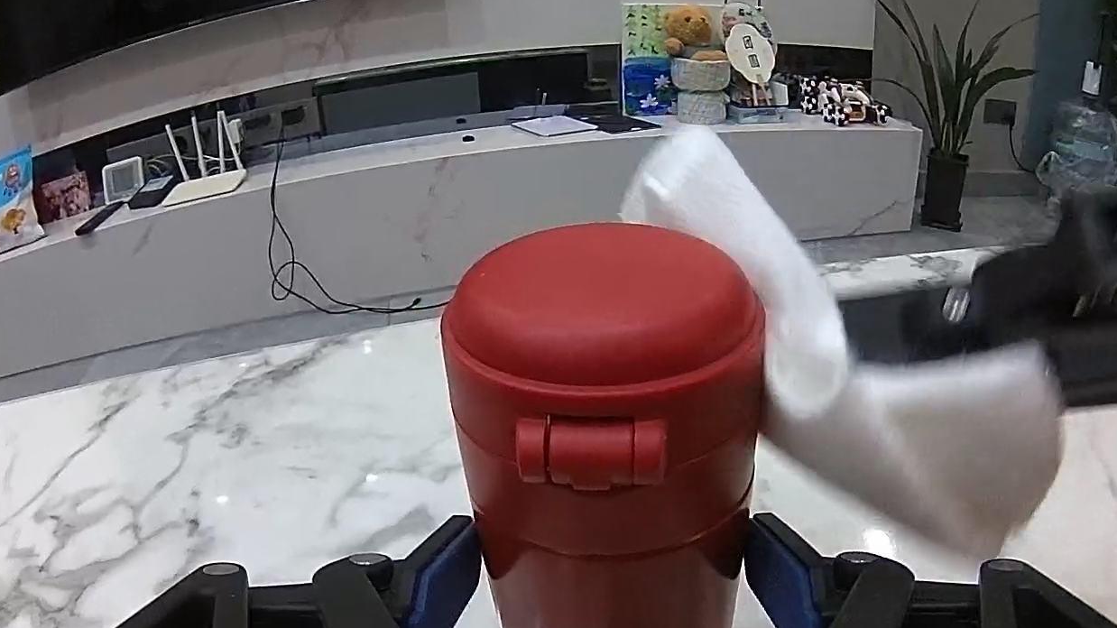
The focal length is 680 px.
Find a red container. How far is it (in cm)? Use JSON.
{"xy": [606, 349], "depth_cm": 10.3}
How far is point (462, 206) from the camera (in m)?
1.429
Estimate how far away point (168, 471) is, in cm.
34.6
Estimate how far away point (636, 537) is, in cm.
11.5
